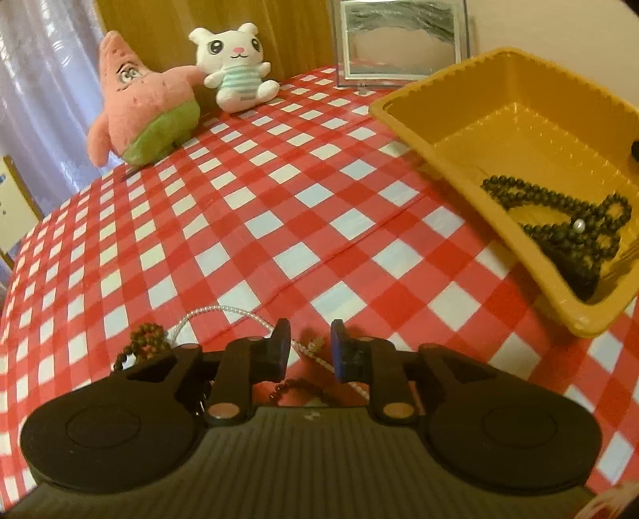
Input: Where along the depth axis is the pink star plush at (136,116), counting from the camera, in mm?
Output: 337 millimeters
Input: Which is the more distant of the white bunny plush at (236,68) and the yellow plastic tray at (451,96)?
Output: the white bunny plush
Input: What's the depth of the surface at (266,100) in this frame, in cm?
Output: 45.4 centimeters
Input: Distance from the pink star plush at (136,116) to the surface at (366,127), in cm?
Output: 31.9 centimeters
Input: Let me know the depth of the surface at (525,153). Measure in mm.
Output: 215 millimeters
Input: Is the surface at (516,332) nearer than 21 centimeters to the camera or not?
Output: yes
